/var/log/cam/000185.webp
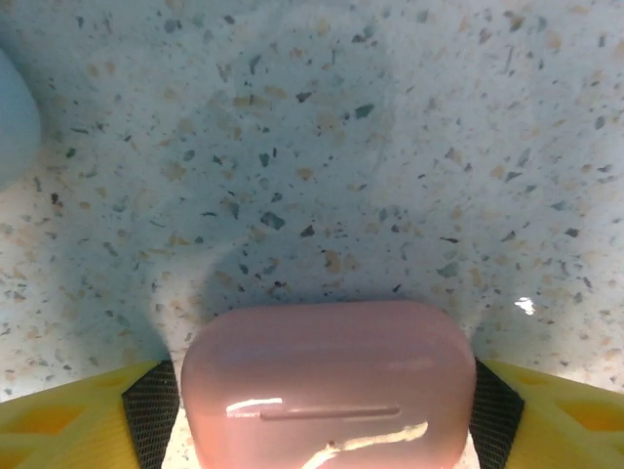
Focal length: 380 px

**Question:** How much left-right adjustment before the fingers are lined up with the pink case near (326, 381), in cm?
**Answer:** Roughly 0.1 centimeters right for the pink case near (326, 381).

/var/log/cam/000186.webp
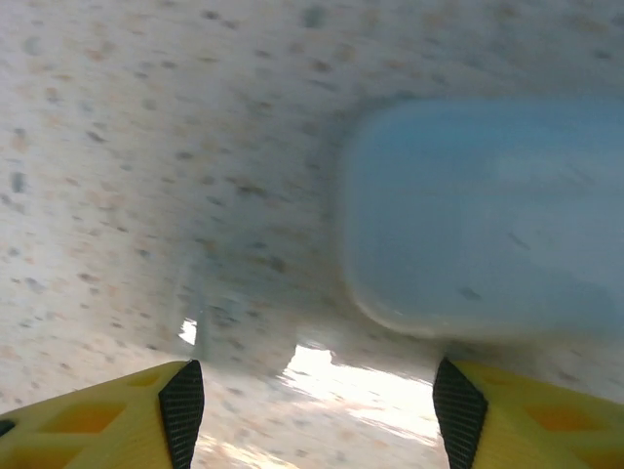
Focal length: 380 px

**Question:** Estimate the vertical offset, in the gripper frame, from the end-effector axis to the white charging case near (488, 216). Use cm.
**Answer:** Offset is 4.0 centimeters up.

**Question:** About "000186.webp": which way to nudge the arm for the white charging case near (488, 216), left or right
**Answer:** Right, I think.

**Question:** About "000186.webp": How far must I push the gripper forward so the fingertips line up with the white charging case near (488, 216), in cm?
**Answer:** 0.8 centimeters from the fingertips.

